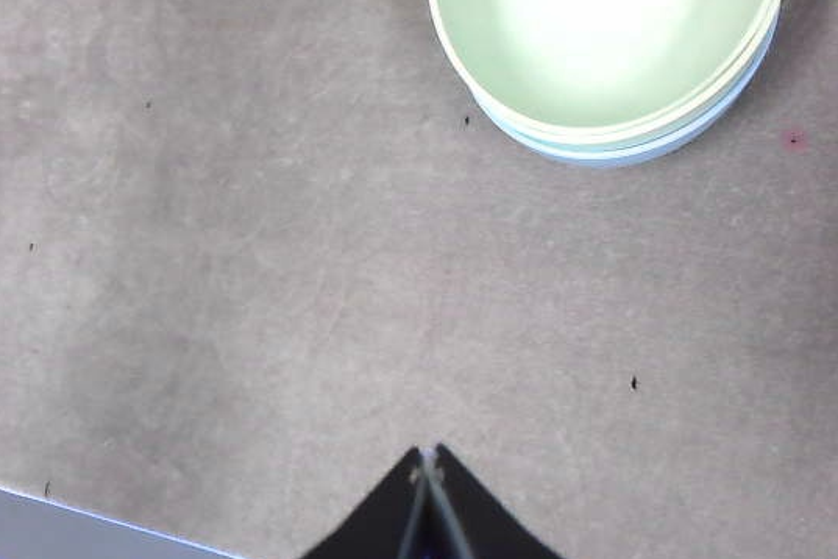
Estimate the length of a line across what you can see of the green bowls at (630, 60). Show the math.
True size ≈ 12.5 cm
Edges: (448, 60), (763, 60)
Size in the image = 763 - 448 = 315 px
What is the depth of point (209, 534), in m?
0.389
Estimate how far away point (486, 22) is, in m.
0.332
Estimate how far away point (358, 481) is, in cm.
36.7
